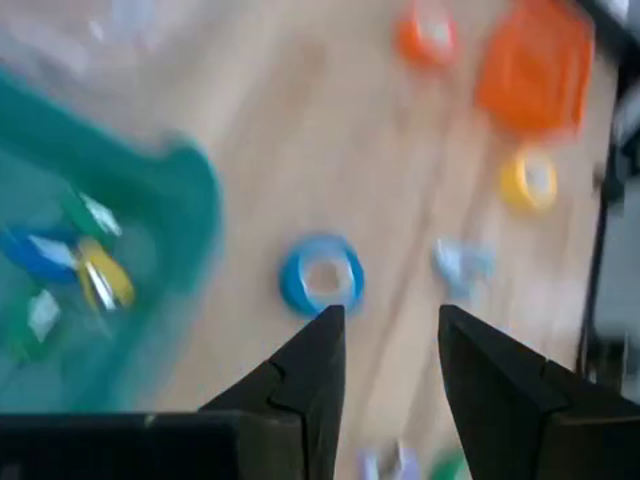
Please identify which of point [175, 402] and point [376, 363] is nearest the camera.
Point [175, 402].
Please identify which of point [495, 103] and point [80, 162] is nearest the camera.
Point [80, 162].
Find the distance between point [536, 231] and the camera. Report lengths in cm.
Approx. 45.1 cm.
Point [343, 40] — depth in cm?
Approx. 40.1 cm.
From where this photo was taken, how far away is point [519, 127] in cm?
Approx. 45.4 cm.
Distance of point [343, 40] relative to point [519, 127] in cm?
Approx. 21.1 cm.
